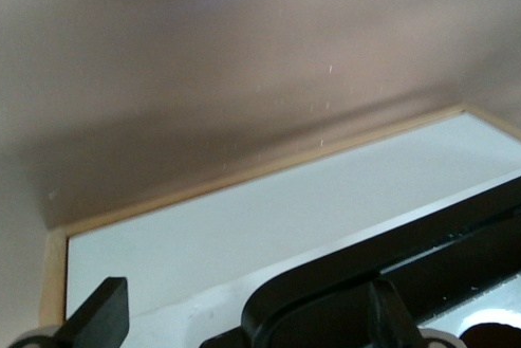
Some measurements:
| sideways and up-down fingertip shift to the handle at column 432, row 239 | right 7 centimeters and up 2 centimeters |
